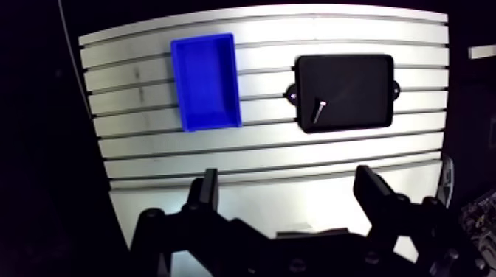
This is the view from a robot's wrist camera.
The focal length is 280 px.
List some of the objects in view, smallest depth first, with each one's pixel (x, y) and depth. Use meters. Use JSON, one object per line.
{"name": "blue plastic bin", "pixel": [205, 71], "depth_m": 0.514}
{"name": "black plastic tray", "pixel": [335, 92], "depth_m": 0.522}

